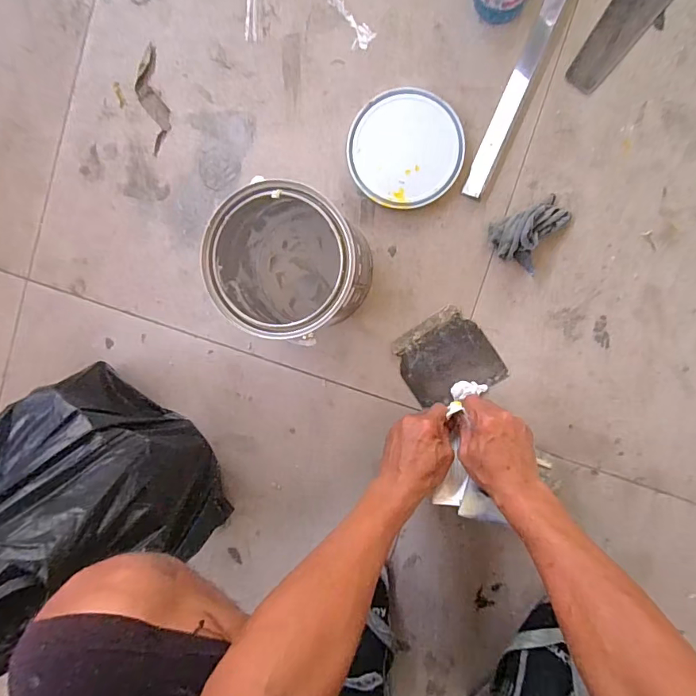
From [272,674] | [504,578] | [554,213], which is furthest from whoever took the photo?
[504,578]

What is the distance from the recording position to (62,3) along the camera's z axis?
1.914 feet

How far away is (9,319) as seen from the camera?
0.650 meters

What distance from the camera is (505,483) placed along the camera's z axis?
450 millimetres

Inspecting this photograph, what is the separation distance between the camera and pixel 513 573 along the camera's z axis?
0.571m

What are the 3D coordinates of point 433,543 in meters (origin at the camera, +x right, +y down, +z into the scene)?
(0.116, 0.255, 0.591)

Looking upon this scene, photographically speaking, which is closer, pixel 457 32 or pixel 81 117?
pixel 457 32

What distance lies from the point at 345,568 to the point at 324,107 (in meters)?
0.512

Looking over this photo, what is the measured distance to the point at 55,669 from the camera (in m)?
0.299

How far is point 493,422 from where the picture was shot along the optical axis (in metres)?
0.467

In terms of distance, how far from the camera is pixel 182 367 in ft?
2.030

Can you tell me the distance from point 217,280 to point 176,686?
31.5 cm

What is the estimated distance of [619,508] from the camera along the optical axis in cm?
54.0

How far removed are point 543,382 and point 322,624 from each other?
1.209 feet

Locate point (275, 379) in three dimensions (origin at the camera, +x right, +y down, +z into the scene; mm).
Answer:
(-92, 40, 601)

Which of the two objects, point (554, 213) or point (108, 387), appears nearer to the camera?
point (554, 213)

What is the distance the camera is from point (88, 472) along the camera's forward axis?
46.0cm

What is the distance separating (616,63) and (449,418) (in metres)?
0.455

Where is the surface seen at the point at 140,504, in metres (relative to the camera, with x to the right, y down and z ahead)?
(-0.204, 0.155, 0.474)

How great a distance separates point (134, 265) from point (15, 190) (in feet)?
0.626

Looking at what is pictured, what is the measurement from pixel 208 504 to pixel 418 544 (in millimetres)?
274

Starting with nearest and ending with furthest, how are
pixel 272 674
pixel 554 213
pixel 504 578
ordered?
pixel 272 674
pixel 554 213
pixel 504 578

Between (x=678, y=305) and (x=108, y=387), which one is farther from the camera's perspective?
(x=108, y=387)
